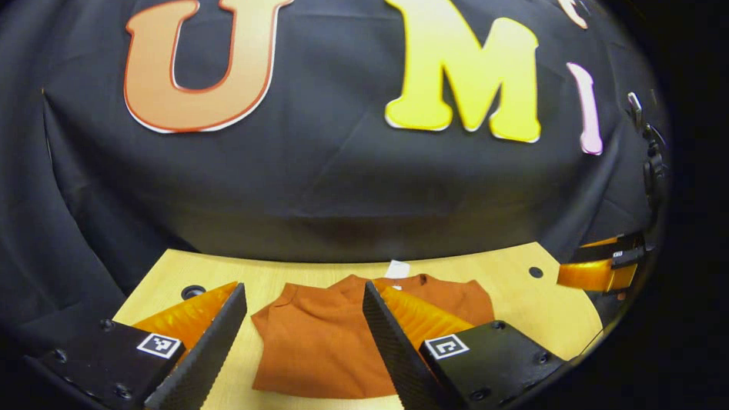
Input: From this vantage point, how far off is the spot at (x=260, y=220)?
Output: 34.4cm.
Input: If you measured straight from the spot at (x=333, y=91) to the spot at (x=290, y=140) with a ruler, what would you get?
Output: 8.5cm.
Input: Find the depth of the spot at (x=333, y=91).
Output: 24.4cm.
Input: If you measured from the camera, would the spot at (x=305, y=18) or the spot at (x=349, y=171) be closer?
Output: The spot at (x=305, y=18).
